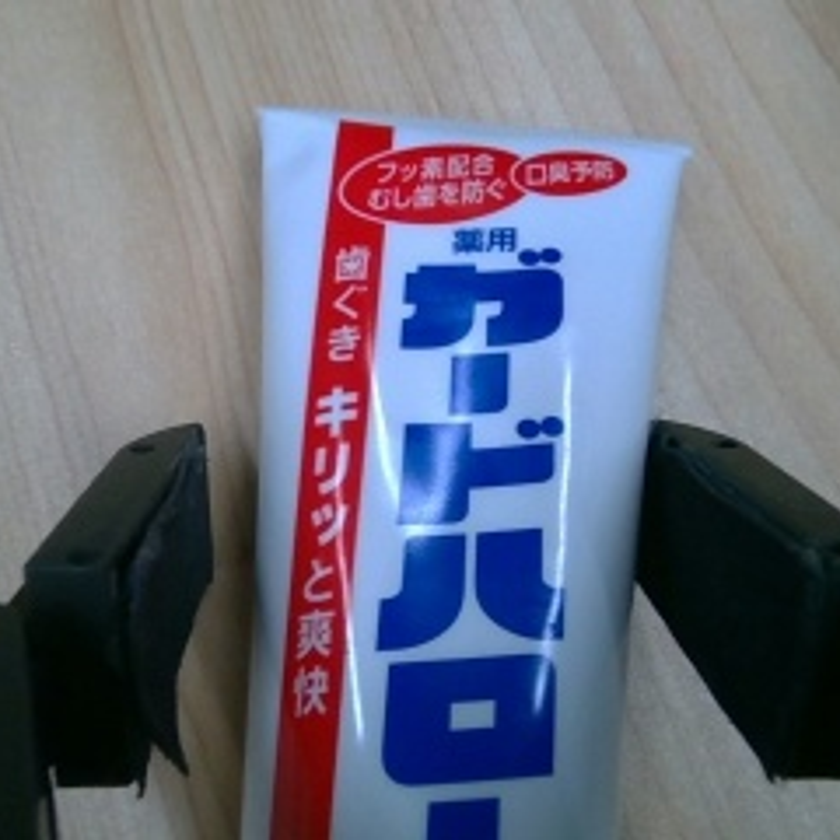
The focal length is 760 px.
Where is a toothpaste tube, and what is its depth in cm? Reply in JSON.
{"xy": [467, 239], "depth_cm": 9.6}
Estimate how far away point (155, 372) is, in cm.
11.2
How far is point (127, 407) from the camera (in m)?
0.11
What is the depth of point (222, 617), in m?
0.11
